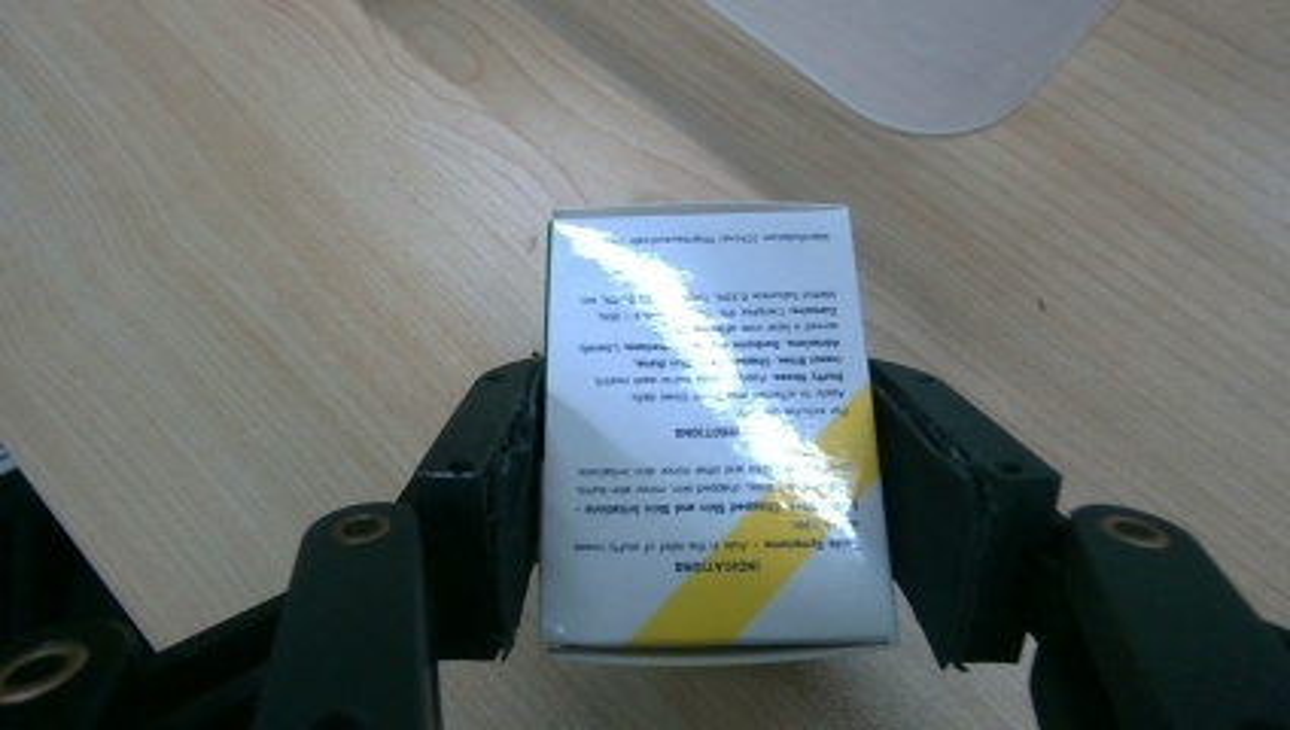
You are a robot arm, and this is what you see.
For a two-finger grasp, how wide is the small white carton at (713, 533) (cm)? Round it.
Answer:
4 centimeters
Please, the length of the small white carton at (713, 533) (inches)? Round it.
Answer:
2 inches
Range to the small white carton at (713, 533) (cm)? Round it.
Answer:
8 centimeters
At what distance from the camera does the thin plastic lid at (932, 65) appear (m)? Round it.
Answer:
0.16 meters
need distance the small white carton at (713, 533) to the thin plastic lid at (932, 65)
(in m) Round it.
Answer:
0.13 meters
